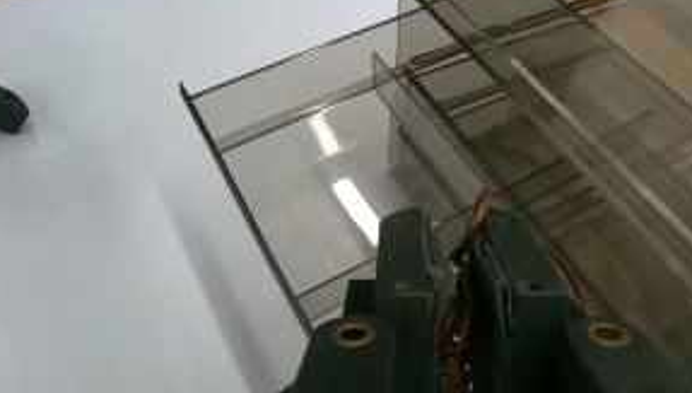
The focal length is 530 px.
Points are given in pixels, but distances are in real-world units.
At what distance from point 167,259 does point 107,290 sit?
0.03 meters

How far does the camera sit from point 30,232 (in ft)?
0.84

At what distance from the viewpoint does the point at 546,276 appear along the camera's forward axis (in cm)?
7.9

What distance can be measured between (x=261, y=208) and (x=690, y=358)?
190 mm

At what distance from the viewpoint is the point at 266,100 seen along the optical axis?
0.18 metres

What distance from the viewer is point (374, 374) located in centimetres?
6.3

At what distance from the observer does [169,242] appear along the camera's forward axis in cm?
25.0

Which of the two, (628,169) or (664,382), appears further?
(628,169)

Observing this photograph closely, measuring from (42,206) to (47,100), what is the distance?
0.244 feet

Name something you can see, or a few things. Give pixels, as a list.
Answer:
- clear drawer box (666, 150)

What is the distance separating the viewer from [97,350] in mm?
221

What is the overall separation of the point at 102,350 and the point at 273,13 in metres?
0.23

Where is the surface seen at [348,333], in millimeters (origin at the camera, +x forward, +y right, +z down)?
(74, 1, 19)

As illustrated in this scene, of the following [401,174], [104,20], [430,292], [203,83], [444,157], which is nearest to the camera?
[430,292]

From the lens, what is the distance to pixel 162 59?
1.070 feet

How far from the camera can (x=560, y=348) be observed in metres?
0.07

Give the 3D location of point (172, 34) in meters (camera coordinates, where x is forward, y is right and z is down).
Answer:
(0.340, -0.105, -0.099)
